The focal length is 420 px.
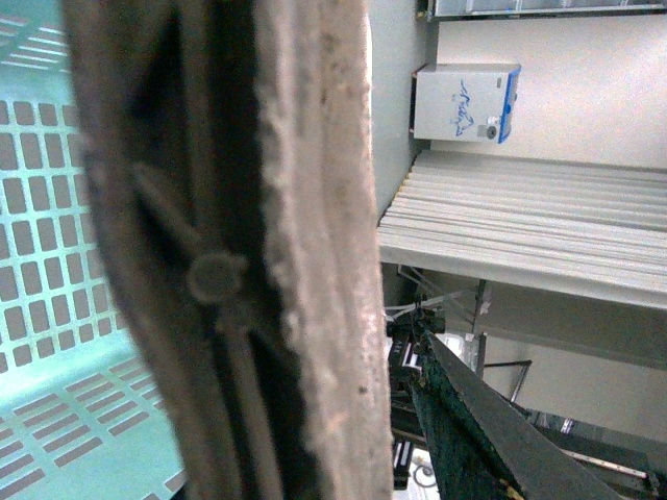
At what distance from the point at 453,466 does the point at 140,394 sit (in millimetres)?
284

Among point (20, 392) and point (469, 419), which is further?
point (20, 392)

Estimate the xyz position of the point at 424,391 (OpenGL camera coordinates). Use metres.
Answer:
(0.020, -0.030, -0.091)

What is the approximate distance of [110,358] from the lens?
324 mm

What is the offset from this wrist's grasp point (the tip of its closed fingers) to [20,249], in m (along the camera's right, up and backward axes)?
(-0.215, 0.025, -0.169)

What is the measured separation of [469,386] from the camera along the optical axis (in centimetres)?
7.9

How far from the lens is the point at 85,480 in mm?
237

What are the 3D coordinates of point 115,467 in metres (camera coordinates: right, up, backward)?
(-0.130, -0.126, -0.245)

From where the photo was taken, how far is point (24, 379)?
285 millimetres

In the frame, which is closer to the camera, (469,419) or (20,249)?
(469,419)

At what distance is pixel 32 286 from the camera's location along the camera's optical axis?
0.281 meters

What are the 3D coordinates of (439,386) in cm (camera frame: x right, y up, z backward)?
(2.1, -2.6, -8.4)

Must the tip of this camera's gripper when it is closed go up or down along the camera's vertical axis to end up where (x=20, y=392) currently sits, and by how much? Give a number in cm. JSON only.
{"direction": "down", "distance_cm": 7.2}

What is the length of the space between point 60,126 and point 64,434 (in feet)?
0.663

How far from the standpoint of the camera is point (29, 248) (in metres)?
0.275

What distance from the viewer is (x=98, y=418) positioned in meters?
0.280

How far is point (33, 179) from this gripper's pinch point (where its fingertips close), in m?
0.274

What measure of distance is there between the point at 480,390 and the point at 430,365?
1.3 cm

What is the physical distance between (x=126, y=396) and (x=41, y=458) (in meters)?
0.060

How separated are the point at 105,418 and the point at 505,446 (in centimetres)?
29.1

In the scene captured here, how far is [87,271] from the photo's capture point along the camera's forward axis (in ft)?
1.005

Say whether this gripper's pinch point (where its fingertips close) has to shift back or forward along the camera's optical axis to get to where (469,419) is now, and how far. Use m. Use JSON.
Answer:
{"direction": "back", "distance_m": 0.029}

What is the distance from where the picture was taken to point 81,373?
1.013 ft

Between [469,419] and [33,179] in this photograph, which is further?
[33,179]

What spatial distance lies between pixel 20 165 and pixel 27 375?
0.144 metres
